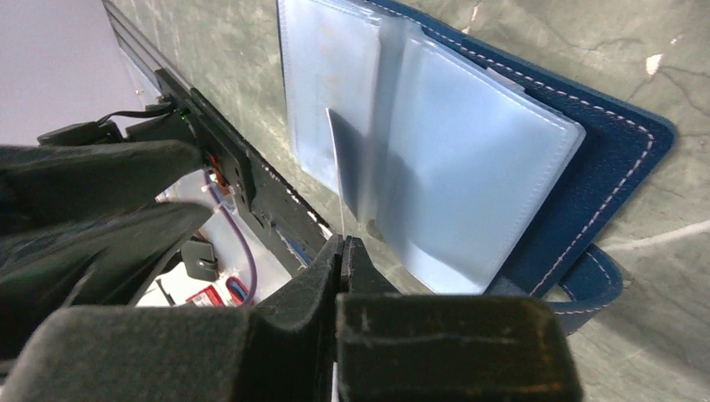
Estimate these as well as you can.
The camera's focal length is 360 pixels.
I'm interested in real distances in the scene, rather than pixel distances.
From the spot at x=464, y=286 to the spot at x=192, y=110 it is 322 mm.
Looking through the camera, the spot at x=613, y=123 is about 86 mm away.
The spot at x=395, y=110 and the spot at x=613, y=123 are 69 mm apart.
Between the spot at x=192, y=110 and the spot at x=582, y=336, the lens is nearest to the spot at x=582, y=336.
